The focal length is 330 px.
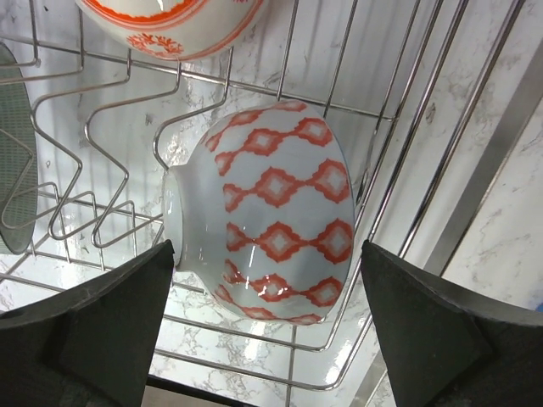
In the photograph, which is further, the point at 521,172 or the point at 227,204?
the point at 521,172

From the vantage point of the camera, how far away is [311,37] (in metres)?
0.20

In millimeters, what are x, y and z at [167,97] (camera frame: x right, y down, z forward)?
(-71, -75, 230)

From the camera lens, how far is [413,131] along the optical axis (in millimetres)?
216

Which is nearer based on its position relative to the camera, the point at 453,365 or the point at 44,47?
the point at 453,365

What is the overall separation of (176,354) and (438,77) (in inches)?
13.93

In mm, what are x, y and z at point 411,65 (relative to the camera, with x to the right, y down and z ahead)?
(87, -85, 202)

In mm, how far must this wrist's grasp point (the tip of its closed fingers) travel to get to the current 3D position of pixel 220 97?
125

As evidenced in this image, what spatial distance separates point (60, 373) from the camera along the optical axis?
70mm

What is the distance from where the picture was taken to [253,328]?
325 mm

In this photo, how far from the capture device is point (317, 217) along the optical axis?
125 mm

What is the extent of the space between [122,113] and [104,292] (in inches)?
7.31

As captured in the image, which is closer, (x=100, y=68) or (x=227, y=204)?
(x=227, y=204)

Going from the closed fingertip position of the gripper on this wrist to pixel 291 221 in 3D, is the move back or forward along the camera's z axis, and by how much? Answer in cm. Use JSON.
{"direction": "back", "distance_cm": 2.4}

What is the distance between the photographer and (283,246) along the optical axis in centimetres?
12.6

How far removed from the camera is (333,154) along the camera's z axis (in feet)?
0.42

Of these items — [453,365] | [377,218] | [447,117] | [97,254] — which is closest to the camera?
[453,365]

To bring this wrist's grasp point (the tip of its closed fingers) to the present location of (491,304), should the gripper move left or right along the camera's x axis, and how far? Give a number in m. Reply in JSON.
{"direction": "right", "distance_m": 0.055}

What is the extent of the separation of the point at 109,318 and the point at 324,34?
0.624 feet

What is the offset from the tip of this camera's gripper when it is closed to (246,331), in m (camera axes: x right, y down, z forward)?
(-0.022, 0.106, 0.180)

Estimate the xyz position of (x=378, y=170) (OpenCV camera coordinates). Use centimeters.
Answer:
(7.7, -2.4, 23.5)

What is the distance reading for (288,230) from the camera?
0.410ft

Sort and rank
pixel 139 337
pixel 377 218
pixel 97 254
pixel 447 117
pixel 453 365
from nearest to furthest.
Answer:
pixel 453 365, pixel 139 337, pixel 447 117, pixel 377 218, pixel 97 254

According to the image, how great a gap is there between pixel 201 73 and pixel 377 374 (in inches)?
12.68

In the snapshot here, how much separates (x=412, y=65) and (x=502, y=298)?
0.21m

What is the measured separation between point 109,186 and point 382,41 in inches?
8.94

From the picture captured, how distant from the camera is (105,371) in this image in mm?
88
